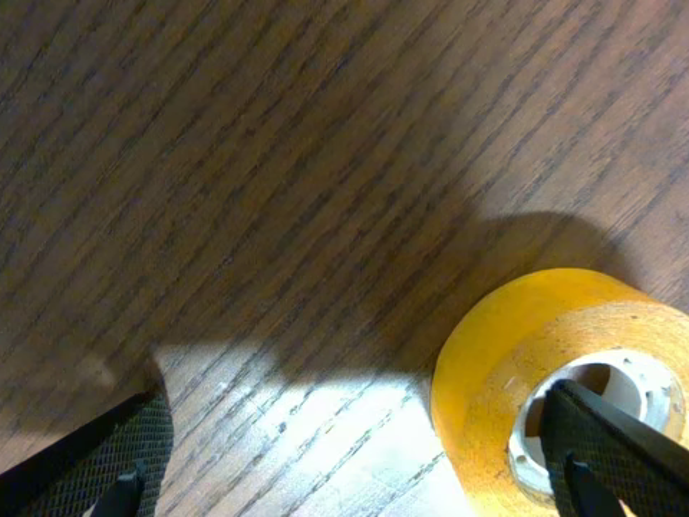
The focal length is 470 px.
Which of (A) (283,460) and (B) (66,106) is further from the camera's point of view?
(A) (283,460)

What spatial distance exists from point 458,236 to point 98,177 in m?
0.07

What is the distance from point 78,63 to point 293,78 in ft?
0.12

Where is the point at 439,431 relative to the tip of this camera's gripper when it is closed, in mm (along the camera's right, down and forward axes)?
(20, 2, 4)

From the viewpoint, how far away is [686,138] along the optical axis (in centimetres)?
9.2

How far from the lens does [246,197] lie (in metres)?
0.09

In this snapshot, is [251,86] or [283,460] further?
[283,460]

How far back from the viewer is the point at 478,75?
84mm

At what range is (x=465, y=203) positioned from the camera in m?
0.09

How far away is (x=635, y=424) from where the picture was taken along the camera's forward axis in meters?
0.08

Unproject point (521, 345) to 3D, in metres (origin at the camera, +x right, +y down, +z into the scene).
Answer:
(0.031, 0.015, 0.080)

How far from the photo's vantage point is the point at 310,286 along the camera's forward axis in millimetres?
93

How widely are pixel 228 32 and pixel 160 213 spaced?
0.03 meters

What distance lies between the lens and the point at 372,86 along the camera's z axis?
0.08 metres

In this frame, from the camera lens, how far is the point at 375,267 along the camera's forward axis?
9.3cm

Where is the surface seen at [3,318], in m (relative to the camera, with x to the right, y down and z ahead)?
(-0.065, 0.011, 0.089)

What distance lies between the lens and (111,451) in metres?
0.07

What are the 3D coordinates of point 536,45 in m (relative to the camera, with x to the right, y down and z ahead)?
(0.035, -0.039, 0.084)

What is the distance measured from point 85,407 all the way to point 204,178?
5.4 centimetres

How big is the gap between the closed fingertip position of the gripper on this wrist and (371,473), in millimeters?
21

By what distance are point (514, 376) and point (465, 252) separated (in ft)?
0.09

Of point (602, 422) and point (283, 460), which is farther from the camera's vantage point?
point (283, 460)

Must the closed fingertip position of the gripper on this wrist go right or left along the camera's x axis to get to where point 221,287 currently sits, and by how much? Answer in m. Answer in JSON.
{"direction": "left", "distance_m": 0.024}

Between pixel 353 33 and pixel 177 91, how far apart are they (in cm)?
3.2

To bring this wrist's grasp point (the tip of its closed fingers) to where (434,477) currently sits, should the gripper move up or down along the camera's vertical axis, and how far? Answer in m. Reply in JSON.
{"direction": "down", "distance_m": 0.017}
